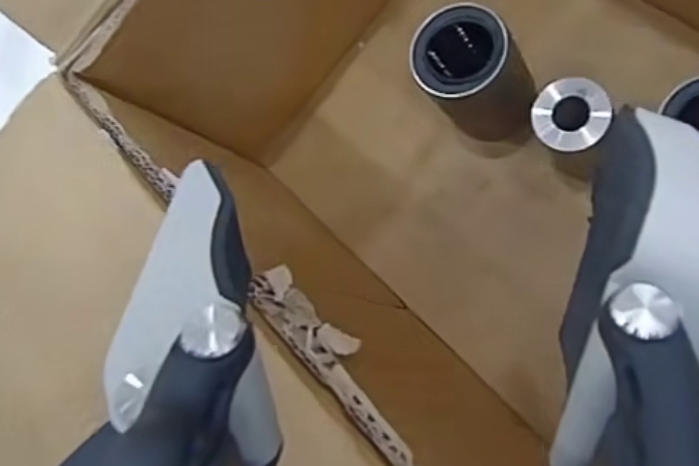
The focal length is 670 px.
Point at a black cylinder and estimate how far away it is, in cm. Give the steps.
Pixel: (470, 65)
Opposite edges: (439, 11), (503, 139)
Size in the image = √((503 - 439)² + (139 - 11)²) = 143 px
True size ≈ 7.7 cm
Depth = focal length · true size / size in the image = 670 · 7.7 / 143 = 36.1 cm
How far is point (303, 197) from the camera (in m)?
0.409
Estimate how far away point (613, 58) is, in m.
0.364
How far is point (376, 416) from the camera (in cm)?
20.3
